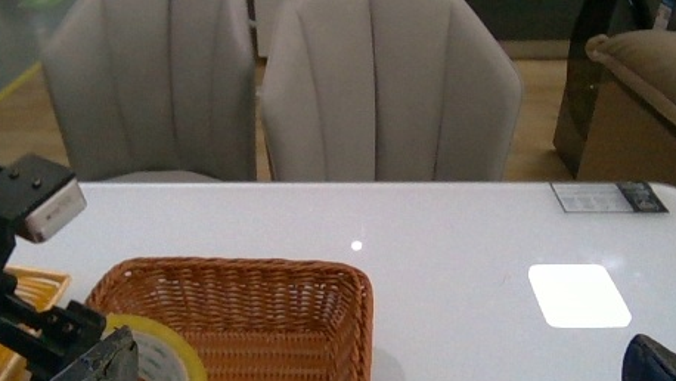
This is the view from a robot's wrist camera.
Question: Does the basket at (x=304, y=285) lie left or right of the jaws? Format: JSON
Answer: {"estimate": "left"}

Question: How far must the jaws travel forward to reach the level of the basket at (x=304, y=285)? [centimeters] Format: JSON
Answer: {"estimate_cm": 35.9}

